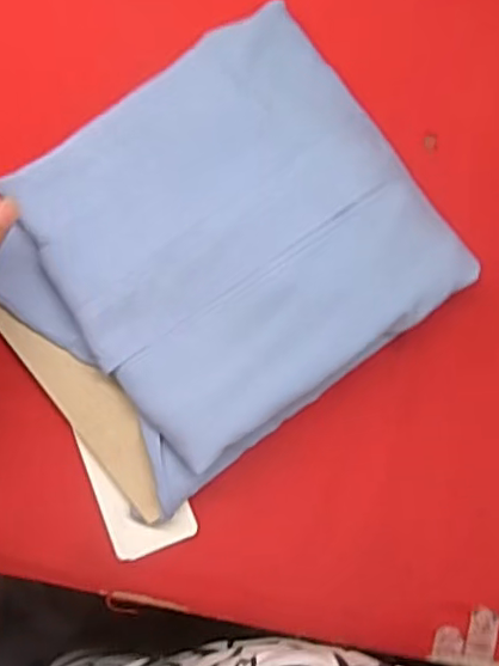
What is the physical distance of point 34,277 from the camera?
1.314 ft

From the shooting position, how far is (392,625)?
43.1 cm

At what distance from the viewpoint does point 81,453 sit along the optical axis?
1.352ft

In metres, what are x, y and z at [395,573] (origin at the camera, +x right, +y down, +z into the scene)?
(0.091, 0.149, 0.437)

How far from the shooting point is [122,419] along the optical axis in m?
0.406

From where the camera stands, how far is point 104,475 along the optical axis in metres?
0.410

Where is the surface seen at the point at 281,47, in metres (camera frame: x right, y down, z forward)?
(0.018, -0.167, 0.416)

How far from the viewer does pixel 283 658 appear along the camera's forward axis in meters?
0.366

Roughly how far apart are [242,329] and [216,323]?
0.050ft

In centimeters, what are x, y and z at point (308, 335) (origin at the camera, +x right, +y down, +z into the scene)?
(3.3, 0.1, 39.6)

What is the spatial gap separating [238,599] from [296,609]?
36mm

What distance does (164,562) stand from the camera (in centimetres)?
41.3

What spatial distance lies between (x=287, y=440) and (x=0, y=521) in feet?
0.562

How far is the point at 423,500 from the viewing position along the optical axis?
44.7 centimetres

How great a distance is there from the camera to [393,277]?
404 millimetres

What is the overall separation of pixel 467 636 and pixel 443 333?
7.37 inches

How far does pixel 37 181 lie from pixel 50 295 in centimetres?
6.5

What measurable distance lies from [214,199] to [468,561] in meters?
0.274
